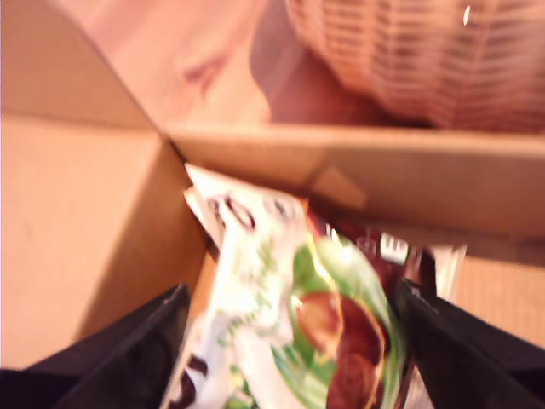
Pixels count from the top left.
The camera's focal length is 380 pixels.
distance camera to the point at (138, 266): 14.2 cm
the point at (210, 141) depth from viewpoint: 15.3 cm
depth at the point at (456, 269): 16.3 cm
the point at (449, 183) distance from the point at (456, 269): 4.1 cm
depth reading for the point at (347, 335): 13.2 cm
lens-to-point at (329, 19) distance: 17.9 cm
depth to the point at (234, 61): 25.3 cm
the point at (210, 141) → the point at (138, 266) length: 5.5 cm
